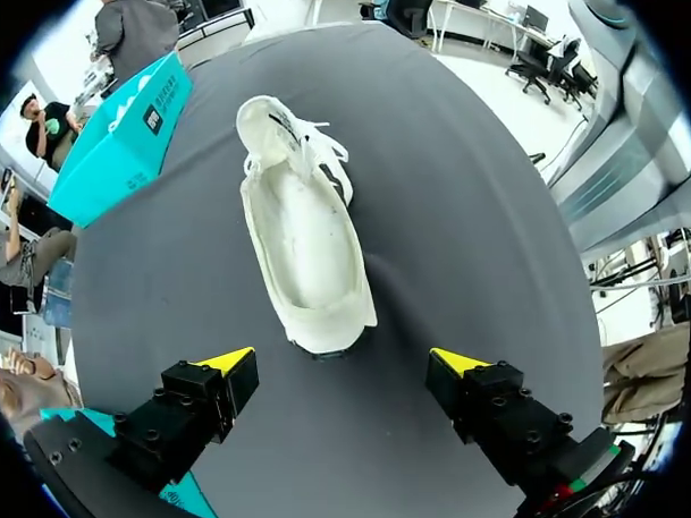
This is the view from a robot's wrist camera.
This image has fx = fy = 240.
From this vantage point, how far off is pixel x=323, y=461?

18.9 cm

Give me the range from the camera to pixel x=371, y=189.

28.8 cm

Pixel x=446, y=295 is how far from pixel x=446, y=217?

9.7 cm

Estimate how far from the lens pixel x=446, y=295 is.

24.4 cm

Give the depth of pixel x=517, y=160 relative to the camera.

30.8 cm

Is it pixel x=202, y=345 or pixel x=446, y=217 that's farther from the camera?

pixel x=446, y=217

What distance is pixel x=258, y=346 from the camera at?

23.2 cm

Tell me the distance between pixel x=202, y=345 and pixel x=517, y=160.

54.3 cm

